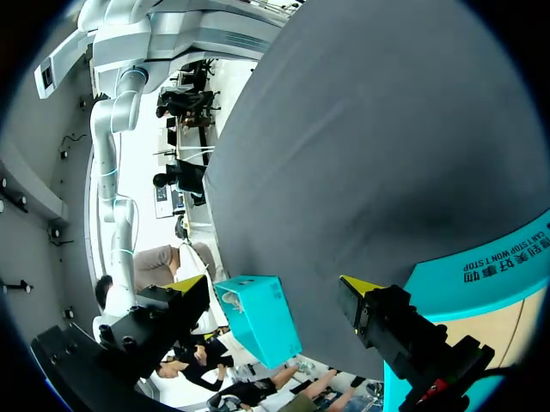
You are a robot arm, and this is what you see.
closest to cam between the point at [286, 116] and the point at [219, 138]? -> The point at [286, 116].
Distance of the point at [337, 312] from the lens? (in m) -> About 0.35 metres.
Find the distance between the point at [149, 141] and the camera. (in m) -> About 2.96 metres.
